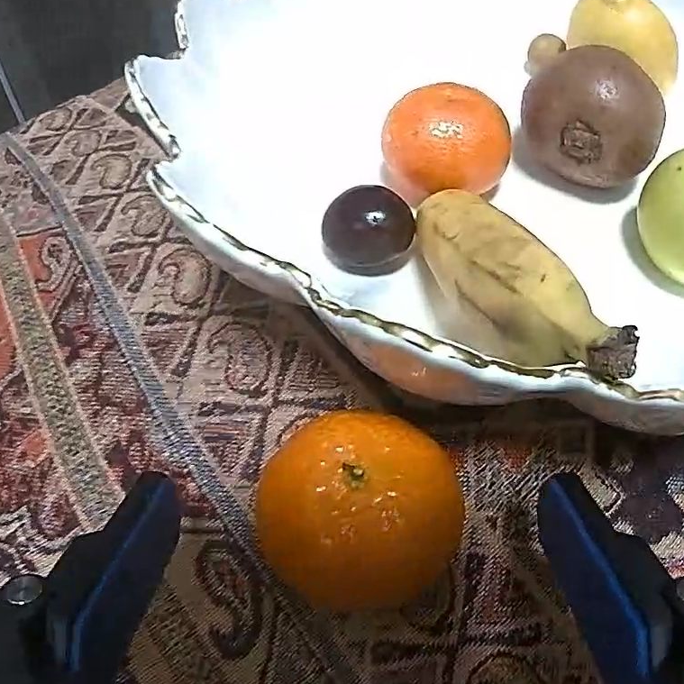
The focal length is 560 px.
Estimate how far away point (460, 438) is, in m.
0.152
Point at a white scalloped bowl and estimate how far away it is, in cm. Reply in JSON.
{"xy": [273, 19], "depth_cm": 20.8}
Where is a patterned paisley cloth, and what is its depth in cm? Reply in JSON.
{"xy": [4, 305], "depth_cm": 18.4}
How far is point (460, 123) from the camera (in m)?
0.173
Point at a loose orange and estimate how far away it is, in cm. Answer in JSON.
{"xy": [360, 508], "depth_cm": 10.7}
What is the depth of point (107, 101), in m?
0.267
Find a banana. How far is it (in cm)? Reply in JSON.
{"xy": [497, 278], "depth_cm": 11.4}
